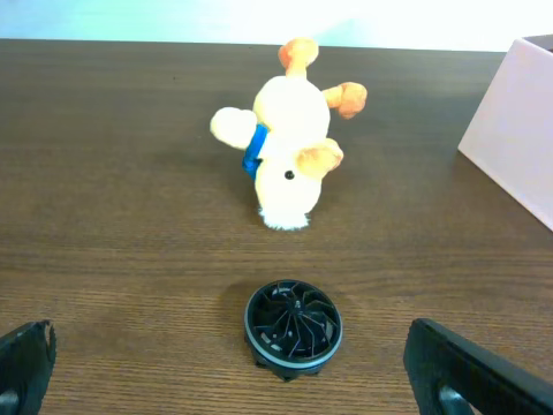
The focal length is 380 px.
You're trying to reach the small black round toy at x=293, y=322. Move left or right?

Right

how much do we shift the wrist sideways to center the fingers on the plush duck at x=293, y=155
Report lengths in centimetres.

Right by 4.4 cm

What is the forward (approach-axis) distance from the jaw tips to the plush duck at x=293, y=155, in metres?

0.186 m

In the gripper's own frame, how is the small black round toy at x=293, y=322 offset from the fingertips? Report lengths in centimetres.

Right by 3.3 cm; down by 6.8 cm; forward by 7.9 cm

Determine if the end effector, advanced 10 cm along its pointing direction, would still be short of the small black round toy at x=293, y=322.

Nope

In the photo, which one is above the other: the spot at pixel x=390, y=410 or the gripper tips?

The gripper tips

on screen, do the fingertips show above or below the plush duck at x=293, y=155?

Below

